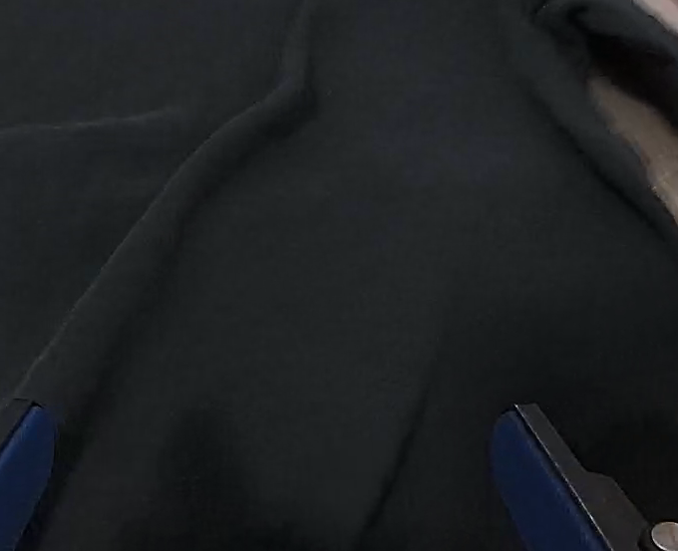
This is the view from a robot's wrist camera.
Operator: Work out how far the black sweatshirt near x=162, y=182 is from the camera's viewpoint. (Unit: millimetres) Format: JSON
Robot: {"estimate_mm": 220}
